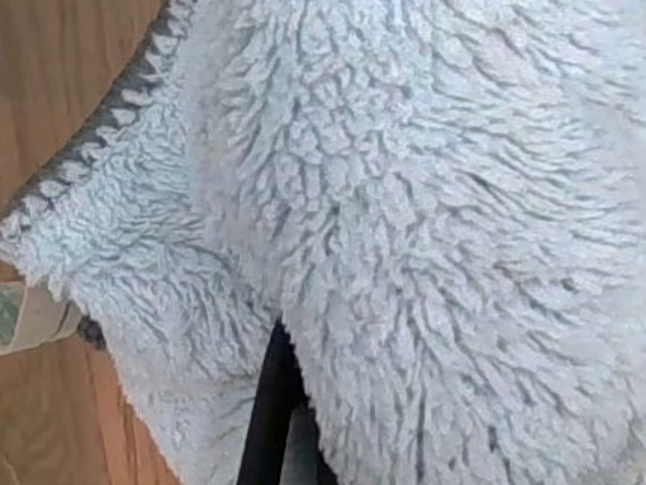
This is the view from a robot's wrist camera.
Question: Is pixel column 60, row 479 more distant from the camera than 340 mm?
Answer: Yes.

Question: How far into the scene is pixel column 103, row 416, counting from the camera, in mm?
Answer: 501 mm.

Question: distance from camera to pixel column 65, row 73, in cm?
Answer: 45.2 cm.

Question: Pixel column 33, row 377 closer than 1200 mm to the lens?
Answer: Yes.

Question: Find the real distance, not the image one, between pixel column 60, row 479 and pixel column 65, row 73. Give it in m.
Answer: 0.212 m.

